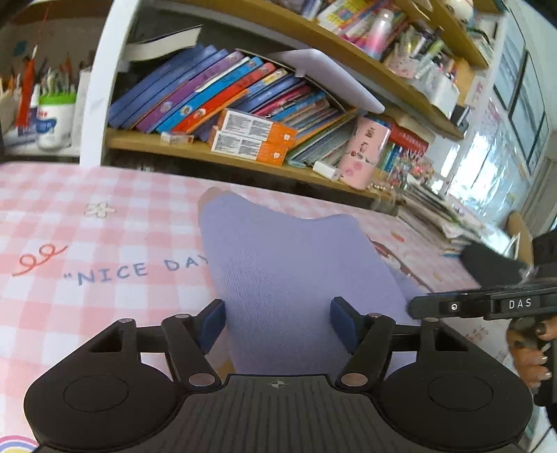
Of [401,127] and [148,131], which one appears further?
[401,127]

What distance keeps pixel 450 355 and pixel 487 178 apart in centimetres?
206.6

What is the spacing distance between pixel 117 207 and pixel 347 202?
0.51 m

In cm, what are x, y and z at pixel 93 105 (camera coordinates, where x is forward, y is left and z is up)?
(27.0, 27.3, 19.9)

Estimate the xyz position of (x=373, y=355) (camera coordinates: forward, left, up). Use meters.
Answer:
(0.069, -0.028, -0.035)

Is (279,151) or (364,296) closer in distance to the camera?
(364,296)

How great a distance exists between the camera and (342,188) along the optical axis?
1.883 ft

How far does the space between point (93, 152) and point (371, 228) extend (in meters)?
0.53

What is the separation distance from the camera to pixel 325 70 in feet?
1.24

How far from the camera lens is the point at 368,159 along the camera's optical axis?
538mm

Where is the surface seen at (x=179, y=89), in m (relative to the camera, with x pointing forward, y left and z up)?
(0.385, 0.179, 0.272)

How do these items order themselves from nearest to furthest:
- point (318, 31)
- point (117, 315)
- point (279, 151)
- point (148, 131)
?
1. point (117, 315)
2. point (318, 31)
3. point (148, 131)
4. point (279, 151)

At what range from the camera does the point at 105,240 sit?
0.21m

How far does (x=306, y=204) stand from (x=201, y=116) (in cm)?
26.0

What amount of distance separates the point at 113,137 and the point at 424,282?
0.57m

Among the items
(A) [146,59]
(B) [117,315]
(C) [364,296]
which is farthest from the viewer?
(A) [146,59]

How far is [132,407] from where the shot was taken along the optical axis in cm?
4.4

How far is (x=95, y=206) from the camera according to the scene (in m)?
0.24

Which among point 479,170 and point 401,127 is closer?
point 401,127

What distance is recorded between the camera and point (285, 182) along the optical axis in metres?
0.55

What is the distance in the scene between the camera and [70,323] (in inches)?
5.04

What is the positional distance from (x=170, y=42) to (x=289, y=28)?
8.64 inches

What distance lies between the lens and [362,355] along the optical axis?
2.78 inches
